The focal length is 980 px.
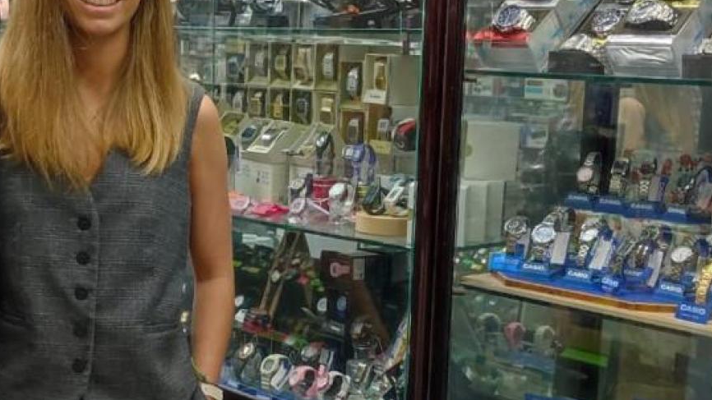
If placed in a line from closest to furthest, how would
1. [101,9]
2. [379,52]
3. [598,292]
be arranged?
[101,9], [598,292], [379,52]

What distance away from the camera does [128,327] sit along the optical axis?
1442 mm

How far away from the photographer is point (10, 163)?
4.73 feet

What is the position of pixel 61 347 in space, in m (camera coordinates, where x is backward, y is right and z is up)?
(-1.41, -0.43, -0.22)

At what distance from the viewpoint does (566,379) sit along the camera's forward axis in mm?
2142

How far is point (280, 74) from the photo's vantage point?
97.4 inches

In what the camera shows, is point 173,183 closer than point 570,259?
Yes

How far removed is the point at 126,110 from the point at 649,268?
3.32 ft

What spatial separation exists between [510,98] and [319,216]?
0.57 meters

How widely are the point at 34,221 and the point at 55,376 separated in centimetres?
23

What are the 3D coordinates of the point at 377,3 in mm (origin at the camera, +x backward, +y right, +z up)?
(-2162, 46, 432)

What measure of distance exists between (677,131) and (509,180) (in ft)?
1.07

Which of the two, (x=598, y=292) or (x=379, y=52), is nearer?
(x=598, y=292)

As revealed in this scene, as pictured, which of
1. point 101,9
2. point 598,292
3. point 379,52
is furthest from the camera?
point 379,52

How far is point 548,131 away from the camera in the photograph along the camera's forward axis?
6.63 feet

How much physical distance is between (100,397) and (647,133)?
3.81 ft

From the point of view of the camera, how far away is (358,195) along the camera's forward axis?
88.8 inches

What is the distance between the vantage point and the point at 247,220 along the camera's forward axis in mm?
2372

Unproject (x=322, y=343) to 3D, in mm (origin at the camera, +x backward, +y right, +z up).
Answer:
(-2353, -82, -343)

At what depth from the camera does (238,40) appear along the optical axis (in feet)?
8.14

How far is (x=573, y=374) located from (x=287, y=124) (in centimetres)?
90

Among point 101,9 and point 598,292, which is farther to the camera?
point 598,292

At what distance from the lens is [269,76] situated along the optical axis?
2.50 m
